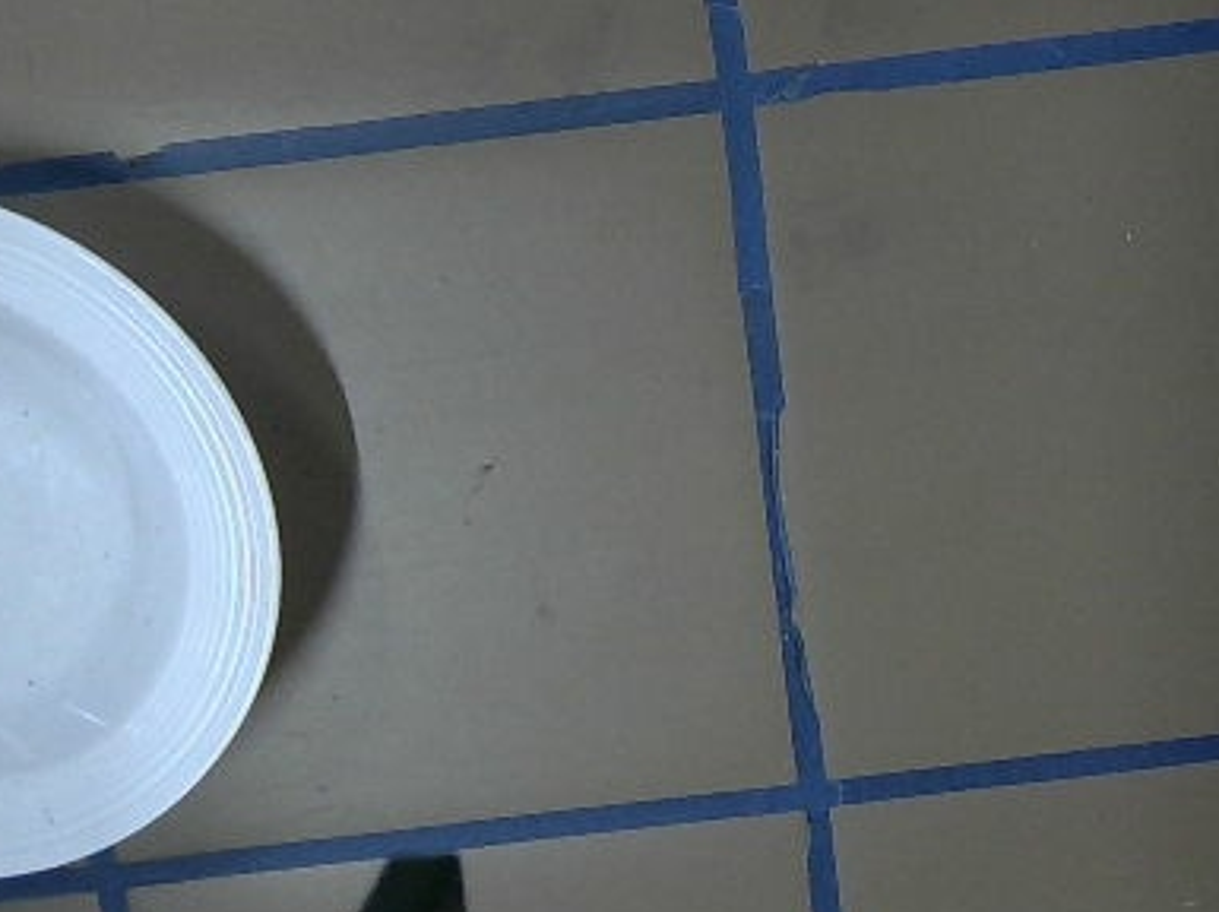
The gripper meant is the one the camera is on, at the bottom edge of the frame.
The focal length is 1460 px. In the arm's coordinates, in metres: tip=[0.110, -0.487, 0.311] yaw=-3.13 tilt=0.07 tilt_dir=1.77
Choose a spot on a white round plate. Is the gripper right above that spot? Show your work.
White round plate: at (33, 555)
Where the gripper would land: (822, 370)
Error right in the image ≈ -0.256 m
Error up in the image ≈ -0.054 m
Image right, in the arm's axes = (cos(yaw), sin(yaw)) = (cos(-3.13), sin(-3.13)) = (-1.000, -0.012)
Image up, in the arm's axes = (-sin(yaw), cos(yaw)) = (0.012, -1.000)
Move = error right * image right + error up * image up = -0.256 * (-1.000, -0.012) + (-0.054) * (0.012, -1.000) = (0.255, 0.057) m
Target = tip + move = (0.110, -0.487) + (0.255, 0.057) = (0.365, -0.430) m
Distance to move = sqrt(0.255^2 + 0.057^2) = 0.261 m
Lined up (within 0.02 m)? 0.261 >= 0.02, so no
